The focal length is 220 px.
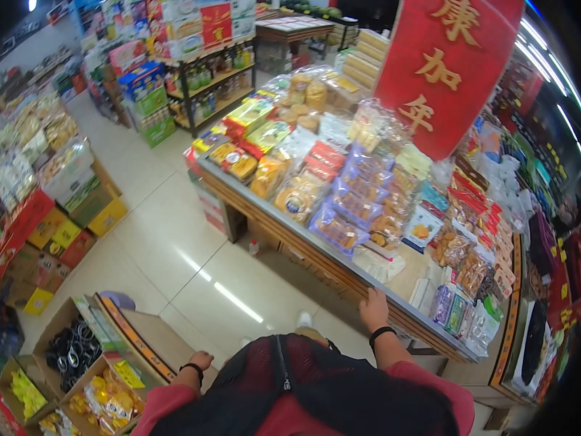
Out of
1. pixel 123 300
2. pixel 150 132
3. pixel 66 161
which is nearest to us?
pixel 66 161

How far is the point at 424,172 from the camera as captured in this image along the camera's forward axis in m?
0.872

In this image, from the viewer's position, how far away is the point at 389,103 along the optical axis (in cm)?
89.2

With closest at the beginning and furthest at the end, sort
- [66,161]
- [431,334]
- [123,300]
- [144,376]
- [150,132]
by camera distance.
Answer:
[144,376], [431,334], [66,161], [123,300], [150,132]

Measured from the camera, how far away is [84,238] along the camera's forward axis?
110.7cm

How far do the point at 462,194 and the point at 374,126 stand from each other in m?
0.529

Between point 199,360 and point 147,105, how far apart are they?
185.2 cm

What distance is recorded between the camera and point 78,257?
1.078m

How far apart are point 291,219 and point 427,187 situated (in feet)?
2.090

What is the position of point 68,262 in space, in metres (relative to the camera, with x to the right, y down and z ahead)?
(-1.621, 0.353, 1.001)

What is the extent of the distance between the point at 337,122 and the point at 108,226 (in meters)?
1.677

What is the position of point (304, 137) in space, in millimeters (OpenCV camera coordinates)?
(64, -329, 876)

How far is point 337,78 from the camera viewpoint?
1053mm

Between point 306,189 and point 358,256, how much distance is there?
12.58 inches

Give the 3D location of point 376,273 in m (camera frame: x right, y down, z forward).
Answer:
(0.320, 0.201, 0.767)

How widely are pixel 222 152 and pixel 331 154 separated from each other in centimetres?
42.7

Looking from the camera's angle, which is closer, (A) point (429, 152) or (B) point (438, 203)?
(B) point (438, 203)

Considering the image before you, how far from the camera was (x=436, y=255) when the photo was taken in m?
0.810

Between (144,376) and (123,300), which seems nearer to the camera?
(144,376)

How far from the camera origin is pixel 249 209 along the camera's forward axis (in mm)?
867

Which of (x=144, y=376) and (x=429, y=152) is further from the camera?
(x=429, y=152)

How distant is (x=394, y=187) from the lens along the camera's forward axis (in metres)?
0.873

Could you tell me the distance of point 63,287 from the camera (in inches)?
37.43
